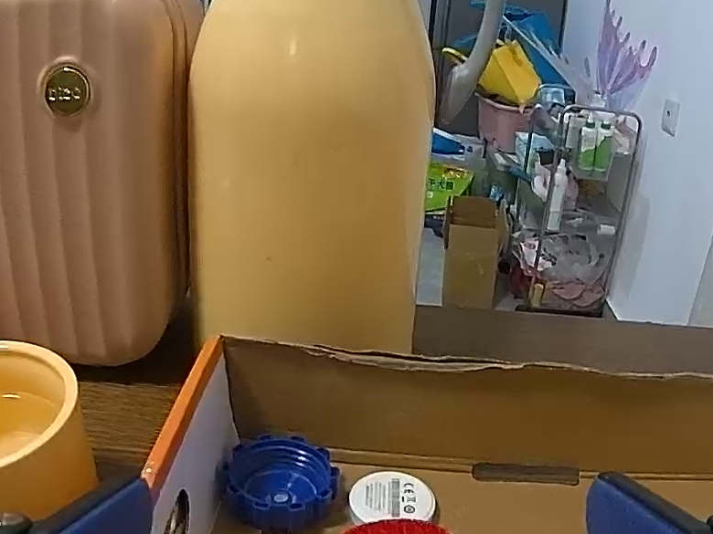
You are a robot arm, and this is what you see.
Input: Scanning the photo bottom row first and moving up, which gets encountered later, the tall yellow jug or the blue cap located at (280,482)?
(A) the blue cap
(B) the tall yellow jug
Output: B
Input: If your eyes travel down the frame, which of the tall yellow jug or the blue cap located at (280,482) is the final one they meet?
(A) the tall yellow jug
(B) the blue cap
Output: B
